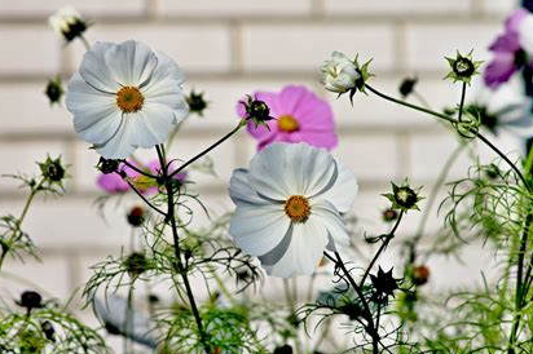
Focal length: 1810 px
> The flower petal at x=299, y=252 length? Use a full sentence.
Tip to tip, the flower petal at x=299, y=252 measures about 3.6 cm.
> The white brick at x=174, y=153 length? Use a full sentence.
Tip to tip, the white brick at x=174, y=153 measures about 20.8 cm.
> width of the white cosmos flower at x=291, y=207? Use a full sentence.
The physical width of the white cosmos flower at x=291, y=207 comes out to 6.9 cm.
> What's the distance to the flower petal at x=299, y=252 from the camera position? Use a full sentence.
The estimated depth of the flower petal at x=299, y=252 from the camera is 93.1 cm.
